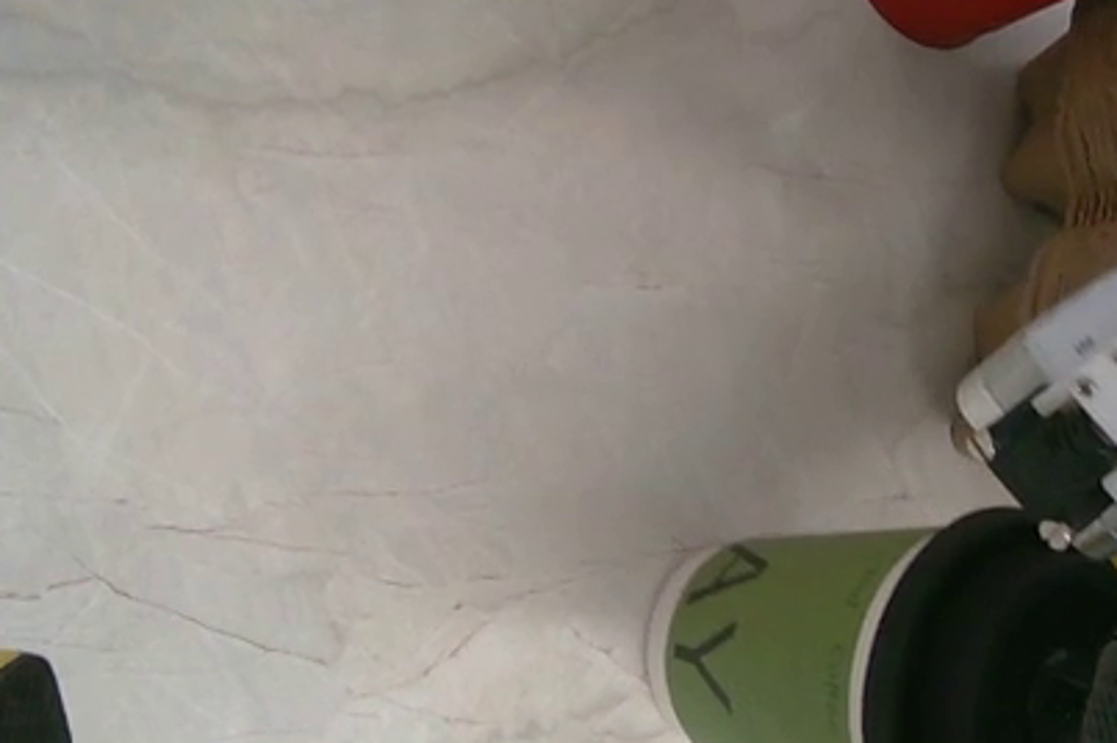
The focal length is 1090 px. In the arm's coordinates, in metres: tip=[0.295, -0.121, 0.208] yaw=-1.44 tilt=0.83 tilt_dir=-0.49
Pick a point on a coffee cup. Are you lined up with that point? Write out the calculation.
Coffee cup: at (794, 658)
Spot straight below the gripper: (133, 584)
Offset right in the picture ≈ 0.130 m
Offset up in the picture ≈ -0.018 m
Picture right, in the arm's axes = (cos(yaw), sin(yaw)) = (cos(-1.44), sin(-1.44)) = (0.130, -0.991)
Picture up, in the arm's axes = (-sin(yaw), cos(yaw)) = (0.991, 0.130)
Move = offset right × picture right + offset up × picture up = 0.130 × (0.130, -0.991) + (-0.018) × (0.991, 0.130) = (-0.001, -0.131) m
Goal = tip + move = (0.295, -0.121) + (-0.001, -0.131) = (0.294, -0.252) m
Distance to move = √((-0.001)² + (-0.131)²) = 0.131 m
Lined up (within 0.02 m)? 0.131 ≥ 0.02, so no
